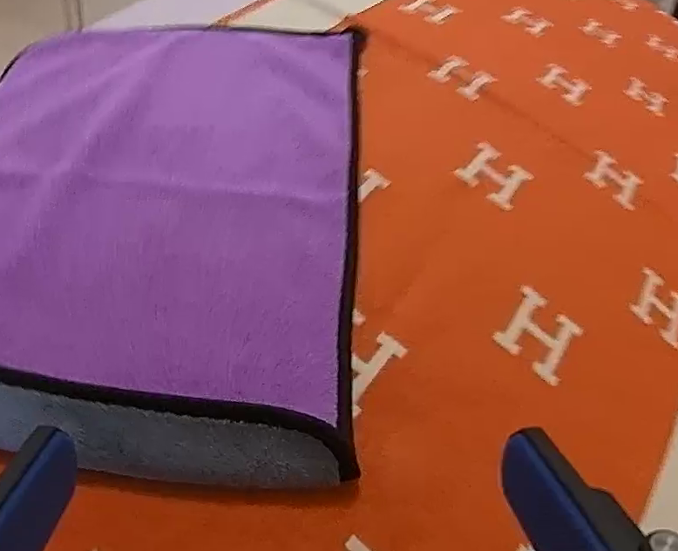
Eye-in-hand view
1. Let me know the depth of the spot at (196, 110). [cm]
Approximately 34.4 centimeters.
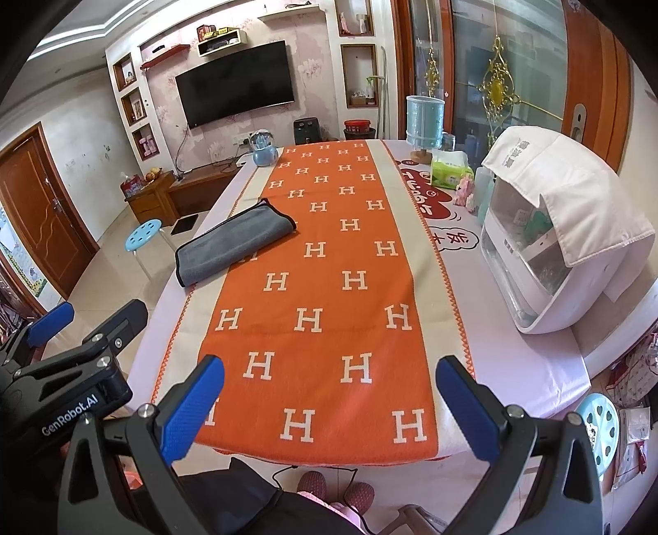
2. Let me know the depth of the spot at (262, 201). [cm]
Approximately 68.5 centimeters.
